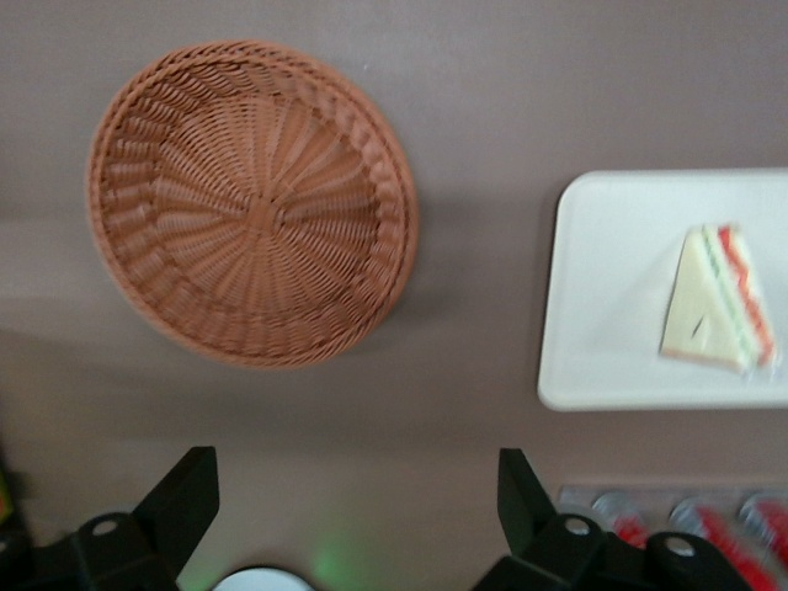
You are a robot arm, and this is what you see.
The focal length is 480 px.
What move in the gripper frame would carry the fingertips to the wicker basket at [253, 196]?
0.125 m left, 0.103 m up, 0.317 m forward
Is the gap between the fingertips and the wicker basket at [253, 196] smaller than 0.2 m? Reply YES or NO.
NO
